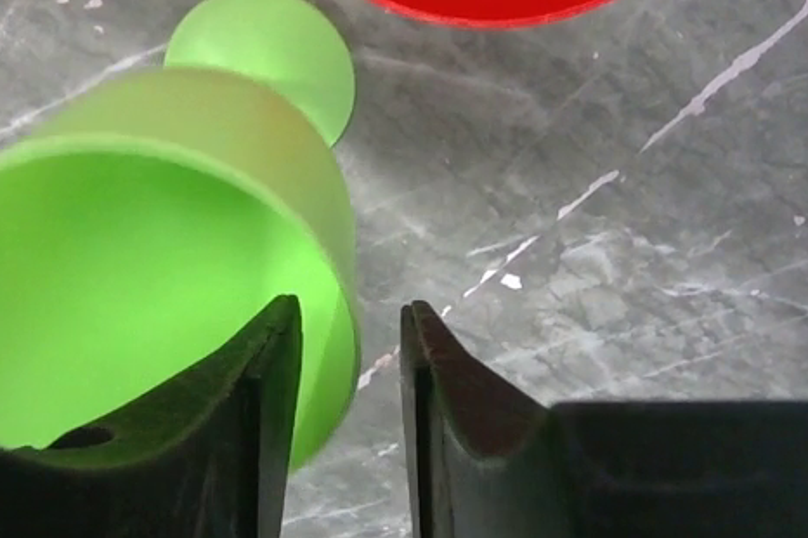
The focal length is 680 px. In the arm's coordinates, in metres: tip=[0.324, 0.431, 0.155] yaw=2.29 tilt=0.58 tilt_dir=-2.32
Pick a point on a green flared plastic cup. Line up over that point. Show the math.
Green flared plastic cup: at (99, 254)
Where the gripper would land: (392, 168)
Error right in the picture: about -0.060 m
Error up in the picture: about 0.009 m, ignoring height (the point only appears below the landing spot because of the viewpoint)
Picture right, in the arm's axes = (cos(yaw), sin(yaw)) = (cos(2.29), sin(2.29)) = (-0.659, 0.752)
Picture up, in the arm's axes = (-sin(yaw), cos(yaw)) = (-0.752, -0.659)
Move = error right * picture right + error up * picture up = -0.060 * (-0.659, 0.752) + 0.009 * (-0.752, -0.659) = (0.033, -0.051) m
New position = tip + move = (0.324, 0.431) + (0.033, -0.051) = (0.357, 0.380) m
Length of the move = sqrt(0.033^2 + (-0.051)^2) = 0.061 m
Lined up before moving (within 0.02 m)? 0.061 >= 0.02, so no
